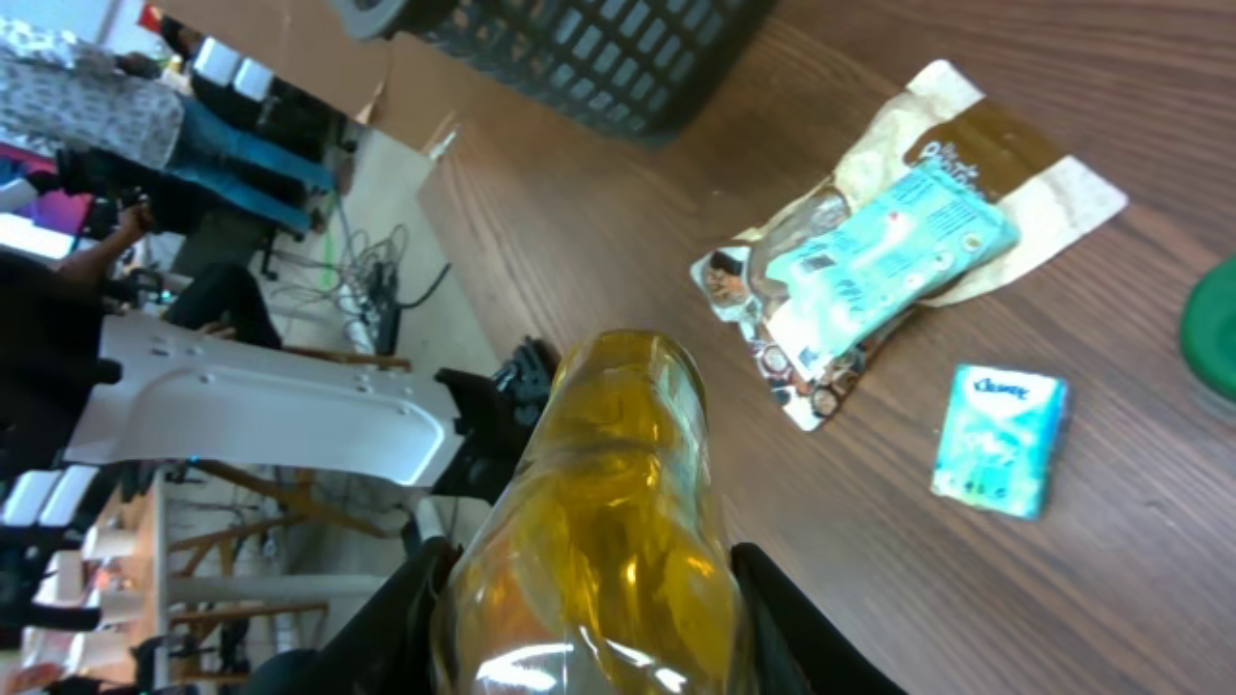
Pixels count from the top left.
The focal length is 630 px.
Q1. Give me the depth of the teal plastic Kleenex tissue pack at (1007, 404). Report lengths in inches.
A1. Approximately 13.1 in

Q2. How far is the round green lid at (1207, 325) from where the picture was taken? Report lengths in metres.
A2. Approximately 0.242 m

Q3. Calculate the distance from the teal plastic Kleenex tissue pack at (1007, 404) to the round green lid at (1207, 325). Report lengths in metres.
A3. Approximately 0.100 m

